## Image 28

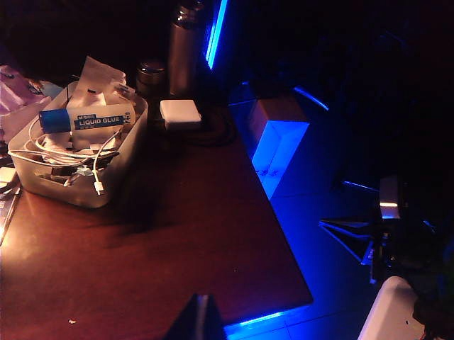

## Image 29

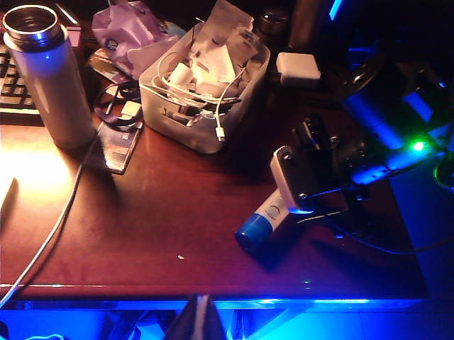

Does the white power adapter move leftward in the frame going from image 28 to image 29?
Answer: No
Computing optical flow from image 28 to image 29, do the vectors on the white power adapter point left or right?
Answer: Right
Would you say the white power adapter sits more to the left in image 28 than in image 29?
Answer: Yes
